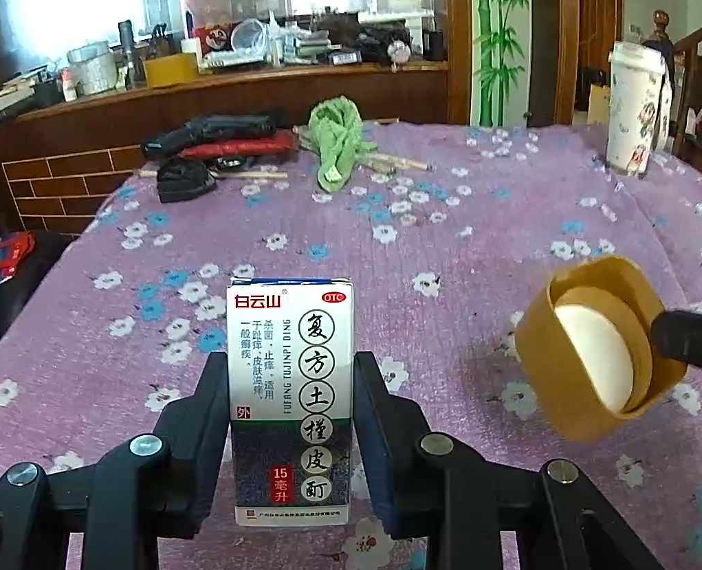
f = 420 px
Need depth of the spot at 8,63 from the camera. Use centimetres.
79
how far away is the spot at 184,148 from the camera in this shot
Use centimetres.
49
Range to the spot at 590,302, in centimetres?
17
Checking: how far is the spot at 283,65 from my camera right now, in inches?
28
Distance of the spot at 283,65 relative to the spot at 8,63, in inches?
34
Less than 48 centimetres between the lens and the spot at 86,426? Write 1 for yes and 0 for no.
1
